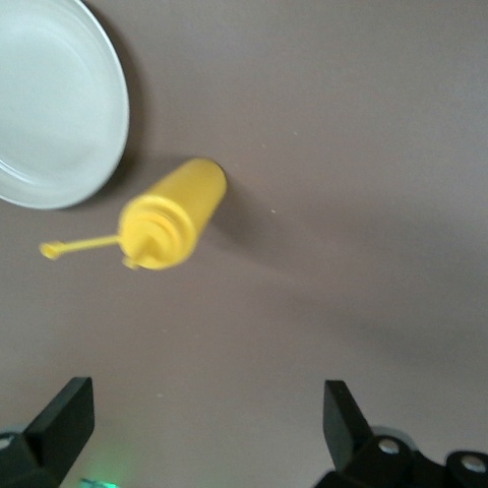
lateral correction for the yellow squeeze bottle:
left
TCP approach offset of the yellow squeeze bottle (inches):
2.9
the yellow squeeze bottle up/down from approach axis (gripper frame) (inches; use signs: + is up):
2.5
